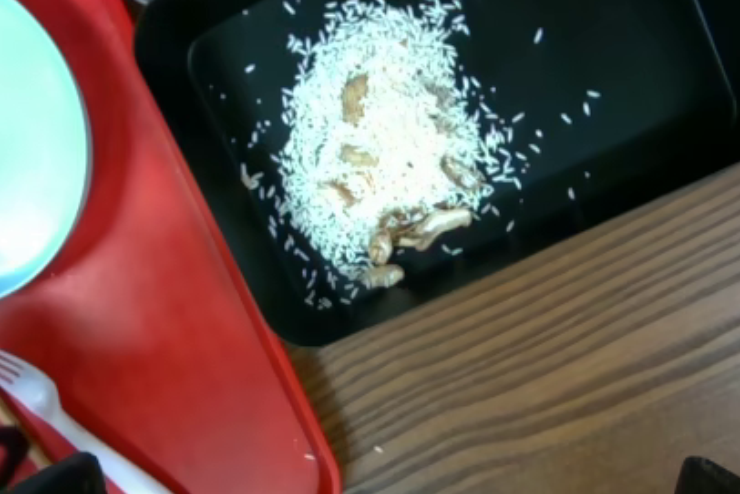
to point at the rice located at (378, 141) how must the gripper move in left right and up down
left by 0.007 m, up by 0.002 m
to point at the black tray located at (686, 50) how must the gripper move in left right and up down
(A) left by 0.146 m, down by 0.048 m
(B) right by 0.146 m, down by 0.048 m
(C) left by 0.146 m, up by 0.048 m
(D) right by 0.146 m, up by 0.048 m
(D) right by 0.146 m, up by 0.048 m
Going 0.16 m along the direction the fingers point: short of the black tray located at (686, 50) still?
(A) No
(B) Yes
(B) Yes
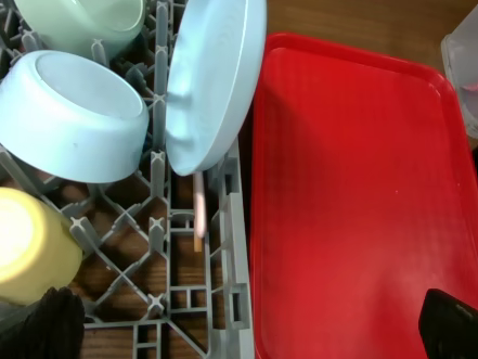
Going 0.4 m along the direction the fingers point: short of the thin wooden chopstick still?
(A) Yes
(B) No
(B) No
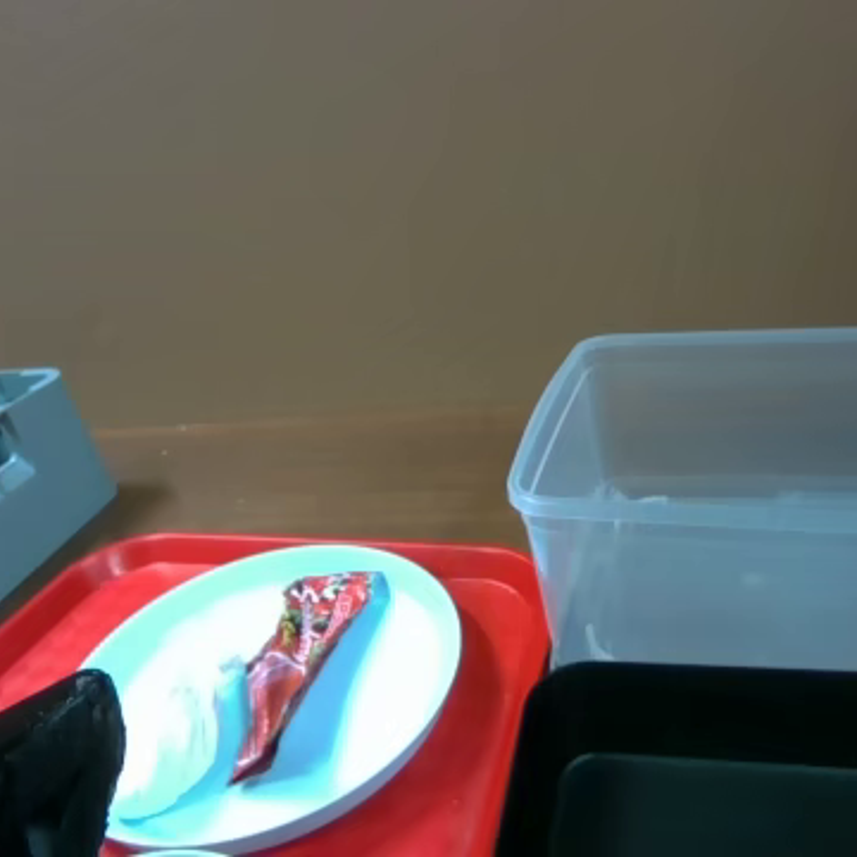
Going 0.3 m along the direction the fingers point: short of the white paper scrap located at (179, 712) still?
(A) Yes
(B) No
(B) No
